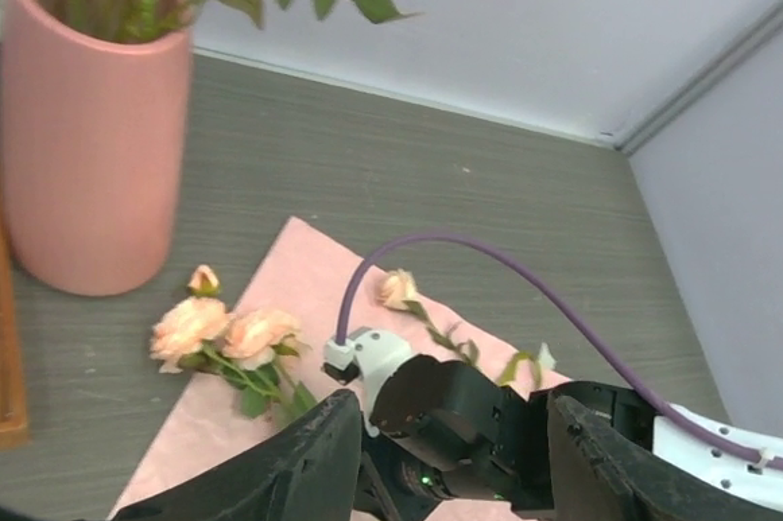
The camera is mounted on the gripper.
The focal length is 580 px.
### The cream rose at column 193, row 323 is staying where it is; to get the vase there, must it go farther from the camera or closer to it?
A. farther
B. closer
A

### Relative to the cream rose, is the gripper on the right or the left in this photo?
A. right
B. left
A

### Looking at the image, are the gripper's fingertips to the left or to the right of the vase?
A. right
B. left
A

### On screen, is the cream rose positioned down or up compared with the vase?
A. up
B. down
B

